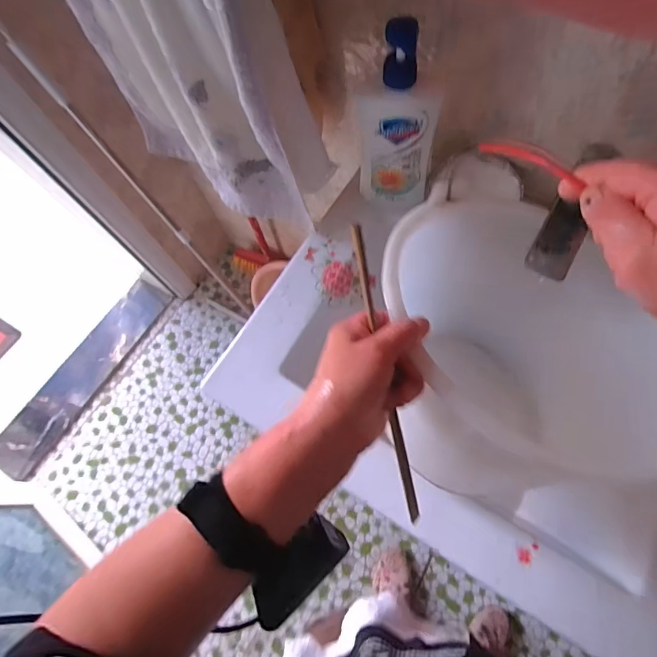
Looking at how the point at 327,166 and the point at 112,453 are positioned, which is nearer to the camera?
the point at 327,166

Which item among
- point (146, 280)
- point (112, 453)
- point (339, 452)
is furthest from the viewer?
point (146, 280)

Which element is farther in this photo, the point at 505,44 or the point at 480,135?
the point at 480,135

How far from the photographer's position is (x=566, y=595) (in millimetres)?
454

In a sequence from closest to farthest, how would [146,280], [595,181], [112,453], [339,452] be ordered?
[595,181], [339,452], [112,453], [146,280]

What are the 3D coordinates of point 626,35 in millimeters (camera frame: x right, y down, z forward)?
(277, -273, 354)

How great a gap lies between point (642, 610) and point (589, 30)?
0.569 meters

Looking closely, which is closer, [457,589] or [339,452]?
[339,452]

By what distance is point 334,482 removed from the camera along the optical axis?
30.3 centimetres

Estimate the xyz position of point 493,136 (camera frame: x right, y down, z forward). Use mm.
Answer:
(219, -255, 532)

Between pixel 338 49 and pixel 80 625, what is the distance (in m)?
0.645

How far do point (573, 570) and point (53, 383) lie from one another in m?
1.515

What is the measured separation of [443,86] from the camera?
1.664 feet

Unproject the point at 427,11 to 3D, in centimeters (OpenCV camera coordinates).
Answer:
(11.2, -35.7, 44.2)

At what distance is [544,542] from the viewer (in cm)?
47.1

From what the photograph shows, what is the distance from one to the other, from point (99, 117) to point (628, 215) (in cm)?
106.5

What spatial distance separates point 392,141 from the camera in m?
0.489

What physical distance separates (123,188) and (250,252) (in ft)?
1.424

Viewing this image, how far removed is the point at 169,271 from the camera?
4.921 ft

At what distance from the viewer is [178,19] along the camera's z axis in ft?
1.281

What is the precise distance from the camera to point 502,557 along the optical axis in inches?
18.39

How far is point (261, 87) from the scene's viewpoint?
1.301 ft

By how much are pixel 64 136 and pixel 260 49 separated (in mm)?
793
